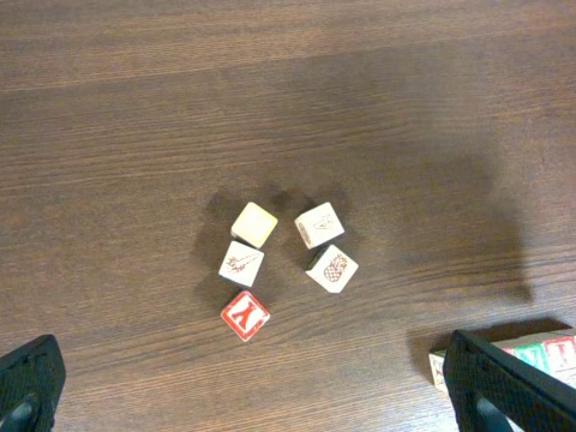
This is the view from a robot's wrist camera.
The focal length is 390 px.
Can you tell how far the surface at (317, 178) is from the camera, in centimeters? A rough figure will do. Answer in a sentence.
The camera is separated from the surface at (317, 178) by 39 cm.

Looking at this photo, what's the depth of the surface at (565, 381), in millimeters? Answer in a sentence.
Looking through the camera, the surface at (565, 381) is about 387 mm away.

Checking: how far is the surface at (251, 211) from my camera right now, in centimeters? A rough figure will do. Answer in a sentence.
The depth of the surface at (251, 211) is 34 cm.

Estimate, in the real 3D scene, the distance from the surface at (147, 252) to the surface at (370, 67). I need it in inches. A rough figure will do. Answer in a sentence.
A string stretched from the surface at (147, 252) to the surface at (370, 67) would measure 12 in.

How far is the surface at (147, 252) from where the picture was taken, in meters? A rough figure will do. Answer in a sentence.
The distance between the lens and the surface at (147, 252) is 0.35 m.

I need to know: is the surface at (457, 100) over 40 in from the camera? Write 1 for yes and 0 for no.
0

